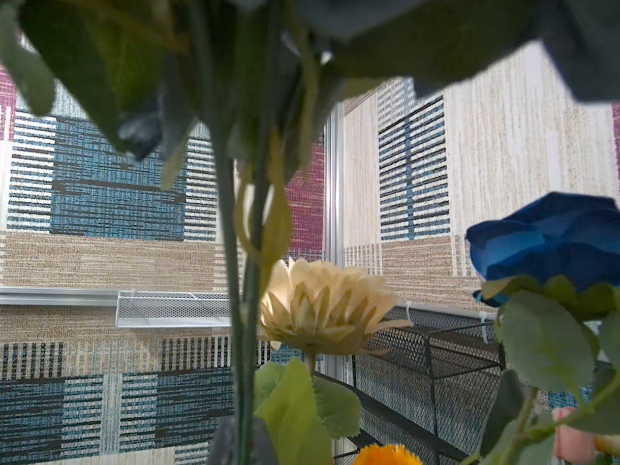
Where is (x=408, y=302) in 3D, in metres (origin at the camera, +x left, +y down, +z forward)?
(-0.159, 0.113, 0.625)

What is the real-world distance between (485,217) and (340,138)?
40.7cm

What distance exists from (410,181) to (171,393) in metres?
0.608

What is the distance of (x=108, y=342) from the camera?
1.973 ft

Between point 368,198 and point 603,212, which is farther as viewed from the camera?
point 368,198

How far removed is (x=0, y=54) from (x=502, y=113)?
0.593 m

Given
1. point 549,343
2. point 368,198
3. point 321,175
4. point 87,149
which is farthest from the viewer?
point 321,175

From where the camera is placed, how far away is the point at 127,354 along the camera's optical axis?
0.617 meters

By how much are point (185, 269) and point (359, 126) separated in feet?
1.605

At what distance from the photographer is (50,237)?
563mm

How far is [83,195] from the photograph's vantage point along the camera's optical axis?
0.599 m

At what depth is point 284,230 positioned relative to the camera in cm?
7.6

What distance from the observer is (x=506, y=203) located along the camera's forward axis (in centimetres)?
53.7

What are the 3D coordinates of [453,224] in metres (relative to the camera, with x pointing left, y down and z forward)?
(-0.218, -0.009, 0.606)

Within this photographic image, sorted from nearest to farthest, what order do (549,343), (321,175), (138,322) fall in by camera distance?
1. (549,343)
2. (138,322)
3. (321,175)

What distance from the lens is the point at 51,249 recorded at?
0.563 metres

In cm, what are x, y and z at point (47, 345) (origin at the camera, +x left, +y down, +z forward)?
(48.6, 19.7, 54.7)

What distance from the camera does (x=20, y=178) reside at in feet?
1.786

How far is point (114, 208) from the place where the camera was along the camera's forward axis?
0.627 meters

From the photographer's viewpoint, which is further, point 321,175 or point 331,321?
point 321,175

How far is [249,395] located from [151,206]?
2.197 ft

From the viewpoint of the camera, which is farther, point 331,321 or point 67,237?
point 67,237

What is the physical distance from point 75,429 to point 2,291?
276 millimetres
